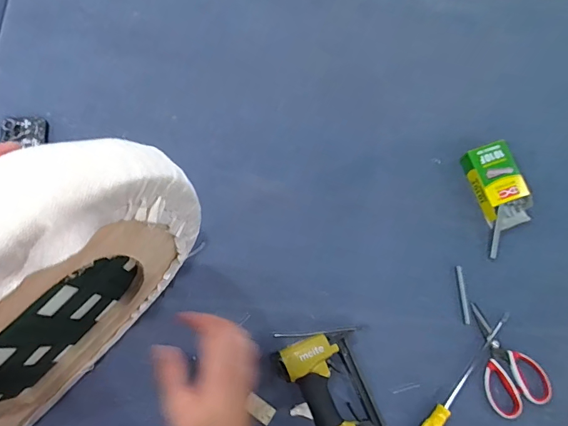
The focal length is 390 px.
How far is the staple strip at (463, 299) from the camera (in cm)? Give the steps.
Edge pixels: (458, 265), (467, 325)
Actual size ~ 10.6 cm
Apparent size = sqrt((467 - 458)**2 + (325 - 265)**2) = 61 px
Distance = focal length * actual size / apparent size = 390 * 10.6 / 61 = 67.8 cm
